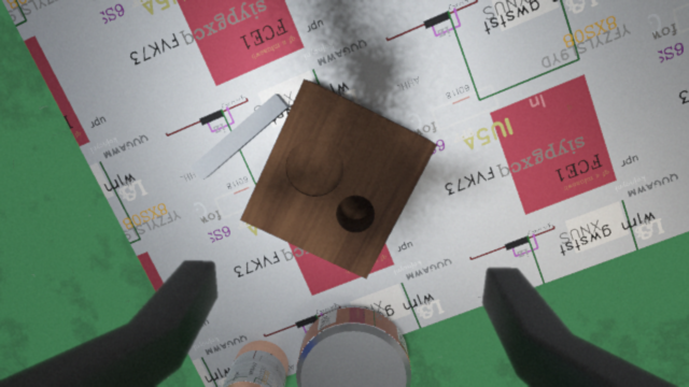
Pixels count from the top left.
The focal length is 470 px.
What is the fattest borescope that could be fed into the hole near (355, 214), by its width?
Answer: 2.5 cm
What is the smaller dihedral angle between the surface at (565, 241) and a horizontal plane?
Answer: 0 deg
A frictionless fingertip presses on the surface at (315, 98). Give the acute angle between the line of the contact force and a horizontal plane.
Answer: 90 deg
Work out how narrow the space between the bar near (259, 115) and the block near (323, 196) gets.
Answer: 0.5 cm
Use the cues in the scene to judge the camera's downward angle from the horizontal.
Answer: 78 deg
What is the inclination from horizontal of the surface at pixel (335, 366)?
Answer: 0 deg
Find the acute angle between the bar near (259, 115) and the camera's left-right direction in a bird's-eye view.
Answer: 40 deg
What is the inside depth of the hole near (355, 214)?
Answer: 3.5 cm
